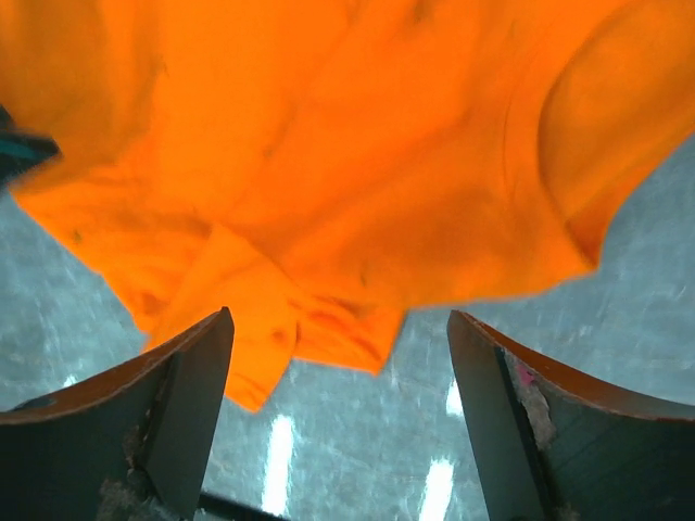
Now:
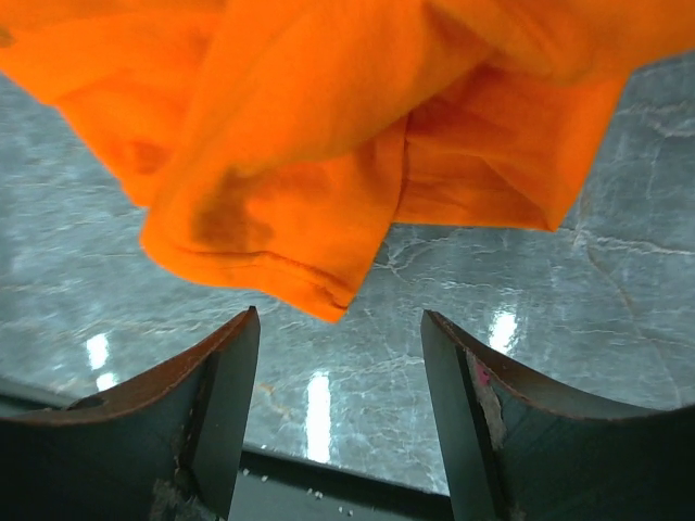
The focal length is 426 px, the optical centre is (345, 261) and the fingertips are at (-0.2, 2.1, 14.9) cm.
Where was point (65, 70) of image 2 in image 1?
[109, 257]
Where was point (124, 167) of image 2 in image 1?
[134, 307]
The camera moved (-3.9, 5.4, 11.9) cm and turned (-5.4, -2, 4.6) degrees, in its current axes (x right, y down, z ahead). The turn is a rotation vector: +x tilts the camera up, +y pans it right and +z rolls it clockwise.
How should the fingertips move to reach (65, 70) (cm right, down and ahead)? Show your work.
In image 1: (109, 257)
Lens distortion: small
Corrected for the turn = (109, 257) rotated by (5.4, 2, -4.6) degrees = (126, 235)
Disparity in y = 235 - 70 = 165 px
Pixels from centre = 235 - 261 = -26 px
Depth = (focal length × move down - pixels from centre × move ahead) / disparity = (426 × 5.4 - (-26) × 11.9) / 165 = (2300.4 - (-309.4)) / 165 = 2609.8 / 165 = 15.8 cm
Right of the camera ≈ -10.5 cm
Down from the camera ≈ -7.2 cm
Offset = (right, down, depth) - fingertips = (-10.5, -7.2, 15.8) - (-0.2, 2.1, 14.9) = (-10.3, -9.3, 0.9) cm
Would the fingertips close on that exact spot? no
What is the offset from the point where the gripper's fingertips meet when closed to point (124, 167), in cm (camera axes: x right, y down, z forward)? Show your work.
In image 1: (134, 307)
Lens distortion: small
Corrected for the turn = (134, 307) rotated by (5.4, 2, -4.6) degrees = (156, 282)
Disparity in y = 282 - 167 = 115 px
Pixels from centre = 282 - 261 = 21 px
Depth = (focal length × move down - pixels from centre × move ahead) / disparity = (426 × 5.4 - 21 × 11.9) / 115 = (2300.4 - 249.9) / 115 = 2050.5 / 115 = 17.8 cm
Right of the camera = (x - centre x) × depth / focal length = (124 - 345) × 17.8 / 426 = -9.2 cm
Down from the camera = (y - centre y) × depth / focal length = (167 - 261) × 17.8 / 426 = -3.9 cm
Offset = (right, down, depth) - fingertips = (-9.2, -3.9, 17.8) - (-0.2, 2.1, 14.9) = (-9.0, -6.0, 2.9) cm
Would the fingertips close on that exact spot? no
